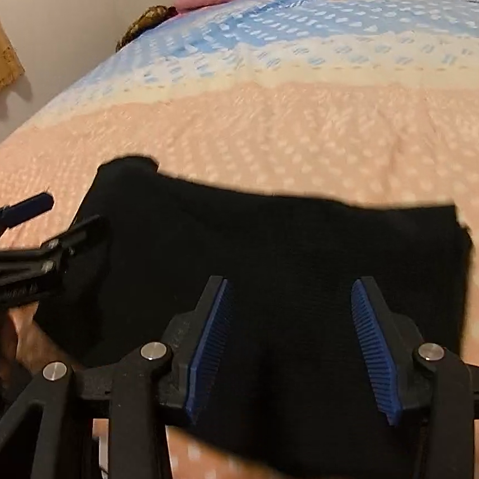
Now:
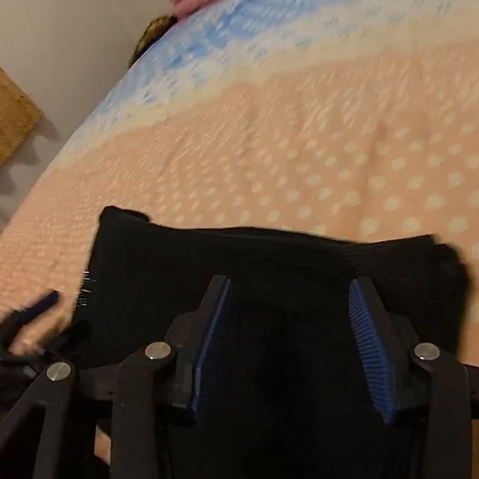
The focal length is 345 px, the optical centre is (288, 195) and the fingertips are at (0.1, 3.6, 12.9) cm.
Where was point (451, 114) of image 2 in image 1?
[455, 142]
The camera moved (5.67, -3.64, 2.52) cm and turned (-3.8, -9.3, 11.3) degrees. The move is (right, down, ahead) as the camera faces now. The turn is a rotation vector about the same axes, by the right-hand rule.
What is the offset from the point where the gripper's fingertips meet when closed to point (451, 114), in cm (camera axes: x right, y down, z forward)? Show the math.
In image 1: (455, 142)
Lens distortion: noticeable, but triangulation still works here
Without the rotation = (455, 142) rotated by (3.8, 9.3, -11.3) degrees = (516, 70)
Shift in x = 516 - 451 = 65 px
Pixels from centre = 516 - 288 = 228 px
Depth = (focal length · move right - pixels from centre · move ahead) / shift = (345 · 5.67 - 228 · 2.52) / 65 = (1956.15 - 574.56) / 65 = 1381.59 / 65 = 21.3 cm
Right of the camera ≈ 11.2 cm
Down from the camera ≈ -5.6 cm
From the fingertips = (right, down, depth) - fingertips = (11.2, -5.6, 21.3) - (0.1, 3.6, 12.9) = (11.1, -9.2, 8.4) cm
Is that point where the fingertips would close? no
